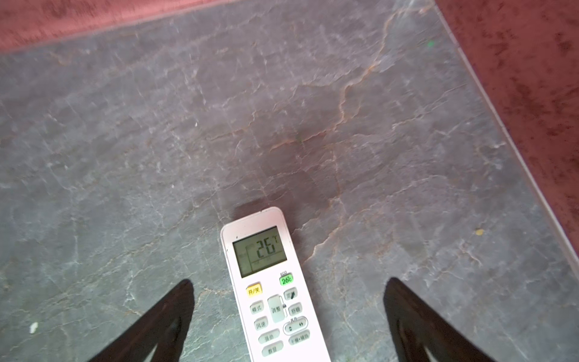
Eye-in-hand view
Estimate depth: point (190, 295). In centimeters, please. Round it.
9 cm
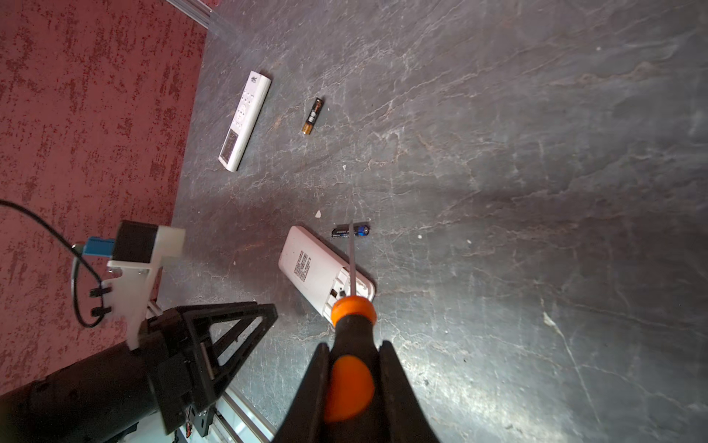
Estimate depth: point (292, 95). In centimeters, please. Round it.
36 cm
